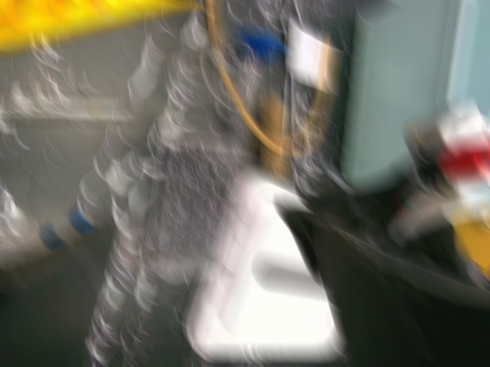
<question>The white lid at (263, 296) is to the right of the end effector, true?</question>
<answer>yes</answer>
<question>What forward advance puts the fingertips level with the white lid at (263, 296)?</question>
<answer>7.8 cm</answer>
